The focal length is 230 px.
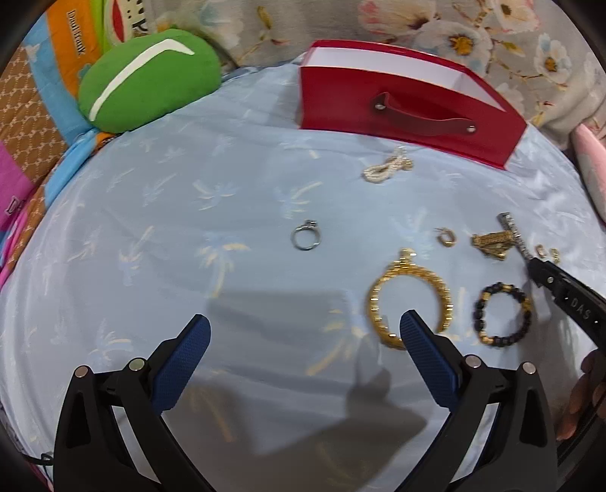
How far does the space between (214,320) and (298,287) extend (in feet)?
0.192

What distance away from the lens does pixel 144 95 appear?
1.057ft

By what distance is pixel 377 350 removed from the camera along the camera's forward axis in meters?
0.123

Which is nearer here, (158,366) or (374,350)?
(158,366)

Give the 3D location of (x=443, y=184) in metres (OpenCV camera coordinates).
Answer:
(0.152, -0.066, 0.214)

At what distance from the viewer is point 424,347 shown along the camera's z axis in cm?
8.1

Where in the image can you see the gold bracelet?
(409, 298)

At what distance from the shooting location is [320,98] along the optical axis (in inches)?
9.38

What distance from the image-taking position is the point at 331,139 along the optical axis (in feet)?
0.847

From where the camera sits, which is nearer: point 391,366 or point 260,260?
point 391,366

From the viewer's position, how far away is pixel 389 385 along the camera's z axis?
0.110 meters

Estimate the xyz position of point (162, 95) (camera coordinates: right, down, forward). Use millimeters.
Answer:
(-295, -314, 346)

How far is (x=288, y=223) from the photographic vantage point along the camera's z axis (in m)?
0.182

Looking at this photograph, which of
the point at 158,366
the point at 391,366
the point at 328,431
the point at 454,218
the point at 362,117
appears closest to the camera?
the point at 158,366

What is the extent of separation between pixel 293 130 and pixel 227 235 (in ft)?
0.590

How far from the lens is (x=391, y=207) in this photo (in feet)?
0.632

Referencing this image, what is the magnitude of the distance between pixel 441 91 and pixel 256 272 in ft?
0.914

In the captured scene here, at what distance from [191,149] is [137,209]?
112 millimetres
